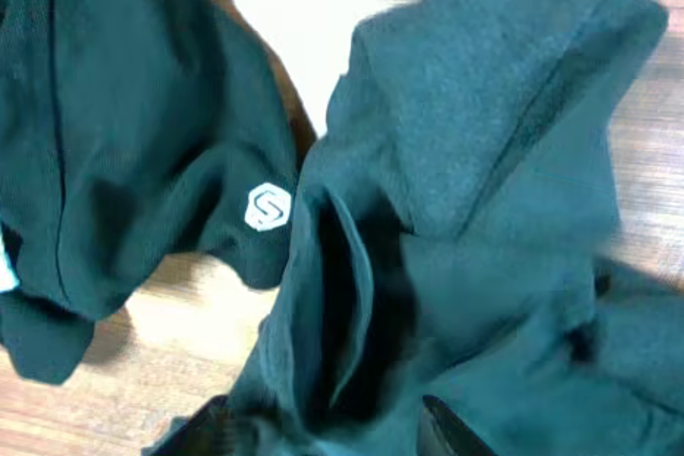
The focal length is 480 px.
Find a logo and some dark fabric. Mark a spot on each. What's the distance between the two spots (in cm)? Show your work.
Logo: pixel (267, 198), depth ≈ 17.5 cm
Dark fabric: pixel (82, 96), depth ≈ 16.2 cm
Difference in the image plane ≈ 7.1 cm
Depth difference = 17.5 - 16.2 = 1.3 cm
Total distance = √(difference in the image plane² + depth difference²) = √(7.1² + 1.3²) = 7.2 cm
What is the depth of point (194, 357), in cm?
23.2
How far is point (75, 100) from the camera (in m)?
0.163
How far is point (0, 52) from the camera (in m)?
0.157
